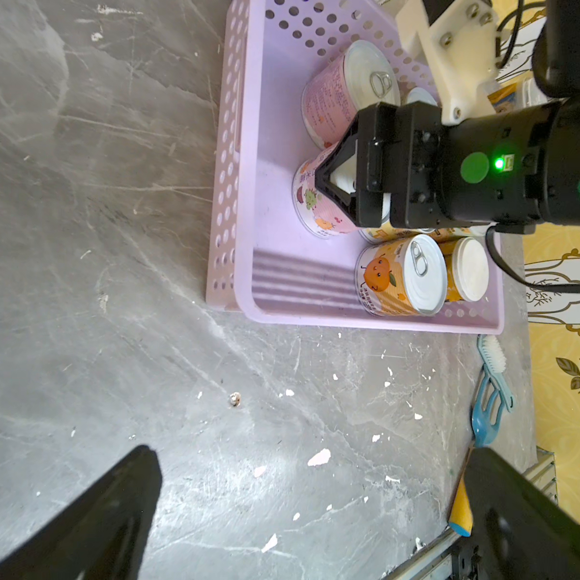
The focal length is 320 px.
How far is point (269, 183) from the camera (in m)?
0.29
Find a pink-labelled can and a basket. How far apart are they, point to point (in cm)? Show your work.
Pink-labelled can: at (355, 83), depth ≈ 28.3 cm
Basket: at (281, 274), depth ≈ 28.7 cm
Gap across the image ≈ 17.0 cm
Depth gap = 28.7 − 28.3 = 0.4 cm
Total distance = √(gap across the image² + depth gap²) = √(17.0² + 0.4²) = 17.0 cm
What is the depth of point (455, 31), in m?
0.19
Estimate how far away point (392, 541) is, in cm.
34.5
